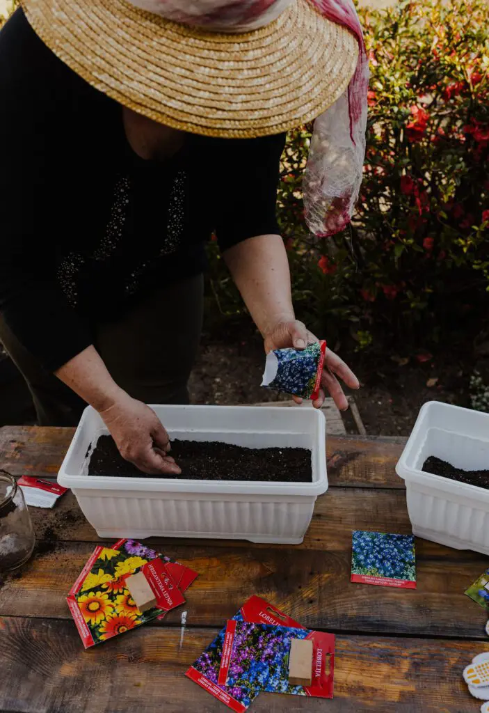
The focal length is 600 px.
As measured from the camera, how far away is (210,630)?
1125 mm

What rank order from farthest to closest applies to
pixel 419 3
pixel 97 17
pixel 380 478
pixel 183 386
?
pixel 419 3
pixel 183 386
pixel 380 478
pixel 97 17

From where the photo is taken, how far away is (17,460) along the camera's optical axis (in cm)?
156

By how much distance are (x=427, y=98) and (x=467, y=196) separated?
0.46 meters

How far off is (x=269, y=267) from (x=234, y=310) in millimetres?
1502

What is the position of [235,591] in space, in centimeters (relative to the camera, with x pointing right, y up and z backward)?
(-2, -47, -120)

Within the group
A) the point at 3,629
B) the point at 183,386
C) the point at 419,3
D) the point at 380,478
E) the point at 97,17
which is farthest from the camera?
the point at 419,3

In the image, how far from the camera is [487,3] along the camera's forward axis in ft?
8.00

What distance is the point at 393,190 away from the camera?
2613mm

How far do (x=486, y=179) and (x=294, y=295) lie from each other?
0.94 meters

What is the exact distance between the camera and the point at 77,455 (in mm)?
1337

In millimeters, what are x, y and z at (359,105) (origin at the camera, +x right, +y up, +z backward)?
(271, 589, -1406)

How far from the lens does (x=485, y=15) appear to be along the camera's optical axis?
233 centimetres

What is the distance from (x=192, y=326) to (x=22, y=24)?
3.33 ft

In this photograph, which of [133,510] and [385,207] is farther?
[385,207]

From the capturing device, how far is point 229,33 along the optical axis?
3.04 ft

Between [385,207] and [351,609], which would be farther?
[385,207]

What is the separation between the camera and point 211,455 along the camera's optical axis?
141cm

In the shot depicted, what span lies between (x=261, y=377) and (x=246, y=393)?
122 millimetres

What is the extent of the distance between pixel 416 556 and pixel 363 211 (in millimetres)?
1800

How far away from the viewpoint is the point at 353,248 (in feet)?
9.18

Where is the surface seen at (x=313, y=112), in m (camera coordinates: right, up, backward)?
(0.12, 0.41, -1.01)
